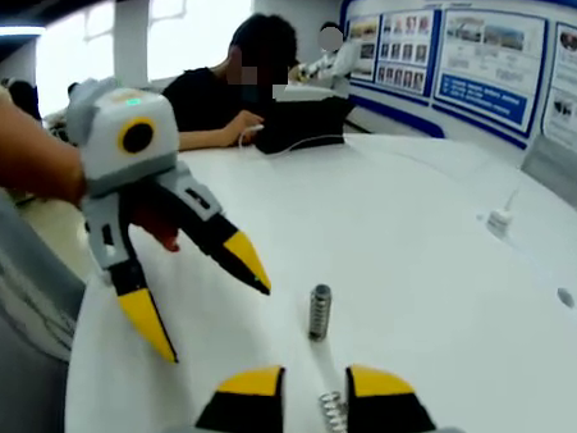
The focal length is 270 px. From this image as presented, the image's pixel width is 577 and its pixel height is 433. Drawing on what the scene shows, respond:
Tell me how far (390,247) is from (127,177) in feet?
0.95

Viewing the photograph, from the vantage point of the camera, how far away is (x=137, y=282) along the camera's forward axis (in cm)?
14.3

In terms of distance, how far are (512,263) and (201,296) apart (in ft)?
1.33

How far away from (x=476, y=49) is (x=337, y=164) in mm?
2356

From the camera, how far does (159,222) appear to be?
0.22 metres

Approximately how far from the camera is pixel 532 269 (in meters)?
0.27

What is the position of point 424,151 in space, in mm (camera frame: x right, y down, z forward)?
(379, -192, 682)

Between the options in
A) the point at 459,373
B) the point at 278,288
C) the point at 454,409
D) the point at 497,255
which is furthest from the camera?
the point at 497,255

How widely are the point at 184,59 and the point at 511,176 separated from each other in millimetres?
4493

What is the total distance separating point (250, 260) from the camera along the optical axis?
0.608ft

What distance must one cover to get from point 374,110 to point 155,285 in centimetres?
376.0

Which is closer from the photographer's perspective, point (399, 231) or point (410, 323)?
point (410, 323)

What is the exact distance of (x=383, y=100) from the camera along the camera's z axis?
3176 millimetres

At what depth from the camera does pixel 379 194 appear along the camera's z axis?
0.43 meters

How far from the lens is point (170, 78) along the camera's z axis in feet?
12.07

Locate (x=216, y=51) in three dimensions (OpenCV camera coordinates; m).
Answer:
(-1.205, -2.654, 3.655)

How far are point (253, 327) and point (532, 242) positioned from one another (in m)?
0.47

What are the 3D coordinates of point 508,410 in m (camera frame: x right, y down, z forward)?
(0.180, 0.158, 0.121)

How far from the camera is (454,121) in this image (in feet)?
7.00

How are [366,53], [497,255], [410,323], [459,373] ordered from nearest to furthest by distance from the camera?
[459,373]
[410,323]
[497,255]
[366,53]

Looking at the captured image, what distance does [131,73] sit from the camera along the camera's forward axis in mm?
3404

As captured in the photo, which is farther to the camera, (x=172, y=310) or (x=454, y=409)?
(x=172, y=310)

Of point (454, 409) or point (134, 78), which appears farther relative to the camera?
point (134, 78)
